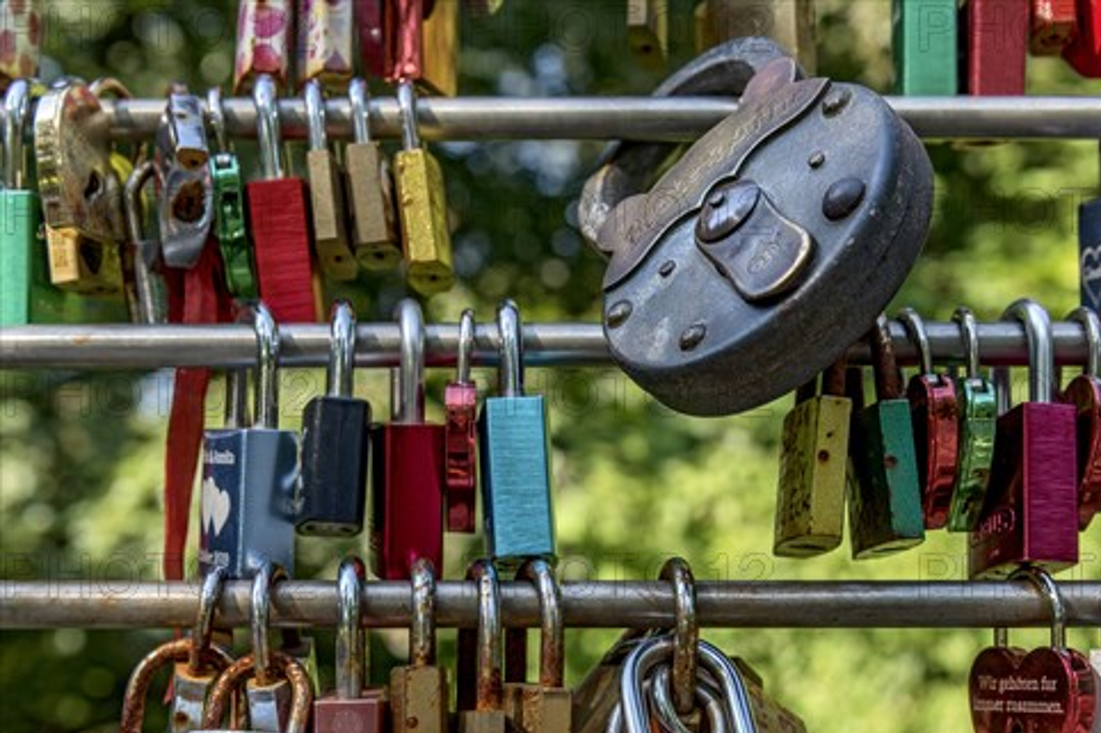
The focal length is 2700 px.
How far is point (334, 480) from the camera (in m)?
0.743
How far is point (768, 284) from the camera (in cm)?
68.2
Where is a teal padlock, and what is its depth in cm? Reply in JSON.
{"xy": [515, 460], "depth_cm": 74.8}
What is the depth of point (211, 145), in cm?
79.9
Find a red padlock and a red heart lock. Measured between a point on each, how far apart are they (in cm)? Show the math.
Red padlock: at (279, 220), depth ~ 79.8 cm
Red heart lock: at (1031, 715), depth ~ 74.2 cm
Gap in the image plane ~ 25.7 cm
Depth gap = 79.8 - 74.2 = 5.6 cm
Distance = sqrt(gap in the image plane**2 + depth gap**2) = sqrt(25.7**2 + 5.6**2) = 26.3 cm
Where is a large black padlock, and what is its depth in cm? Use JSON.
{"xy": [754, 231], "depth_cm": 69.7}
